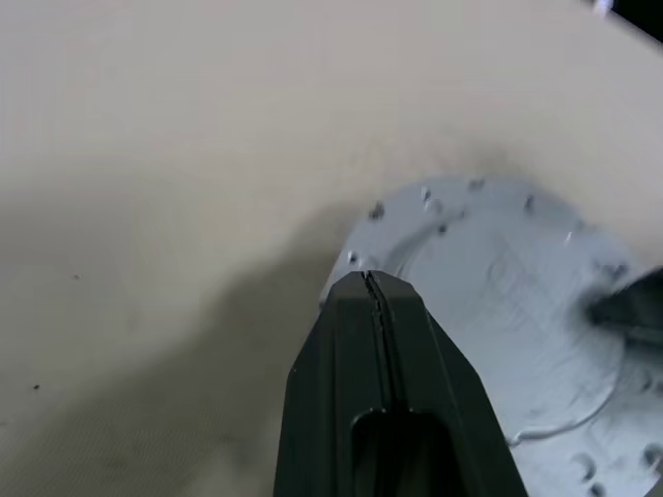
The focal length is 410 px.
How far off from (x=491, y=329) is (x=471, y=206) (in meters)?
0.036

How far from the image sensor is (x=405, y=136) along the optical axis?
0.206 m

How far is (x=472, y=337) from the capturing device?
99mm

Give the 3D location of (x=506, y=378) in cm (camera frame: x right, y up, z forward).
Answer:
(4.0, -3.0, 9.3)

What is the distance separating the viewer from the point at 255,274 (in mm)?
134

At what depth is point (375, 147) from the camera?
0.632 ft

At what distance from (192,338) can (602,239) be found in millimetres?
129

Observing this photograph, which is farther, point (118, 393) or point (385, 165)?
point (385, 165)

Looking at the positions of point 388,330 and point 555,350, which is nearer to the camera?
point 388,330

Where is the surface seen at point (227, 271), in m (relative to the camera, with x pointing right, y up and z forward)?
(-0.033, -0.007, 0.131)

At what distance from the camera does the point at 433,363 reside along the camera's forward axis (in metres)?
0.062

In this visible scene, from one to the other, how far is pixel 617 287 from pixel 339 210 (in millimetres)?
95

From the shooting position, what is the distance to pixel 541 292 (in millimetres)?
108

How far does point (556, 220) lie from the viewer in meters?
0.124

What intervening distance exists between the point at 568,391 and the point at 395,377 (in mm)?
61

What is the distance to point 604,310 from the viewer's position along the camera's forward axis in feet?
0.358

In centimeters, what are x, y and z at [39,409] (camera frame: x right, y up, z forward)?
(-6.9, -3.9, 9.7)

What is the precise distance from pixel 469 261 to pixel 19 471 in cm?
11.8

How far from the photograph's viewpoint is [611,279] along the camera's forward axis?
0.119m

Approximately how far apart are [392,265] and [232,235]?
0.194 ft

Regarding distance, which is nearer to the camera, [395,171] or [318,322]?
[318,322]

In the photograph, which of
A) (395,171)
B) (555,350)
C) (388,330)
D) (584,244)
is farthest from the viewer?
(395,171)

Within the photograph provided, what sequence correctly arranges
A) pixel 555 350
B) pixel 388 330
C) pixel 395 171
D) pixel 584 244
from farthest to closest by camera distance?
1. pixel 395 171
2. pixel 584 244
3. pixel 555 350
4. pixel 388 330
